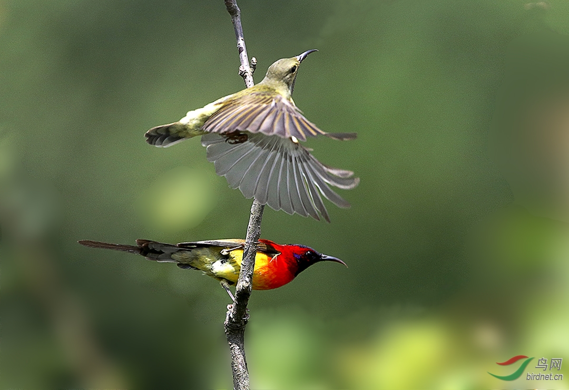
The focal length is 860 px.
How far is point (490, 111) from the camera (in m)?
0.608
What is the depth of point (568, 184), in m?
0.590
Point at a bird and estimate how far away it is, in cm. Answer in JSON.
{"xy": [227, 259], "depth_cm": 45.9}
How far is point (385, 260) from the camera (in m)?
0.613
